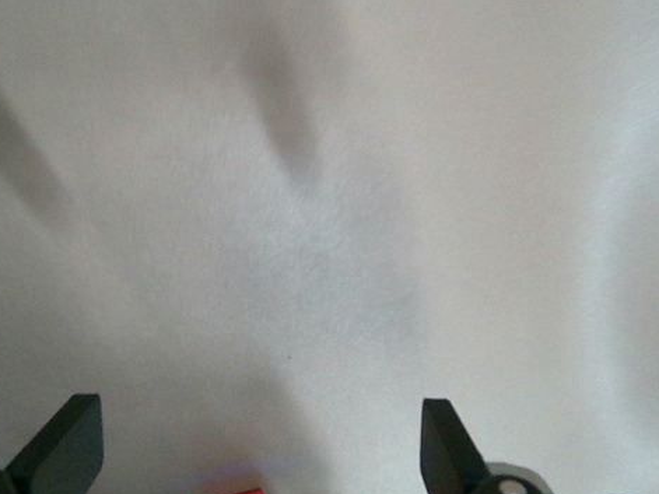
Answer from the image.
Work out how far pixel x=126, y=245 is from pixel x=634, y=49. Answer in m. Approximately 0.207 meters
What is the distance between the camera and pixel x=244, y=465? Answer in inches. Approximately 11.3 inches
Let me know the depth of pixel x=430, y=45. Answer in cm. Approximately 18.9 centimeters
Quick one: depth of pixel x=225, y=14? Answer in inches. Approximately 6.6 inches
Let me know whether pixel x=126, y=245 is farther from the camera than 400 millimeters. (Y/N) N
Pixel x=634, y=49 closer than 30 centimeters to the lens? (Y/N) Y
